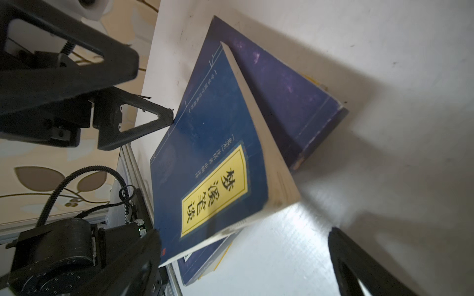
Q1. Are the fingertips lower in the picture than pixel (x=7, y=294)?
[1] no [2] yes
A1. [1]

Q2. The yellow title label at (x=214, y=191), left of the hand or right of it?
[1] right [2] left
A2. [2]

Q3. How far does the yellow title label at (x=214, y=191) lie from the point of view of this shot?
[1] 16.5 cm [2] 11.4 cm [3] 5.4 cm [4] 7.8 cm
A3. [2]

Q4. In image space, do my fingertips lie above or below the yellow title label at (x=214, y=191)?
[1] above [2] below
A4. [2]

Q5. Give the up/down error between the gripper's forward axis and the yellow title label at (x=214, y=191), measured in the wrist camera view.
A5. Up by 1.0 cm.

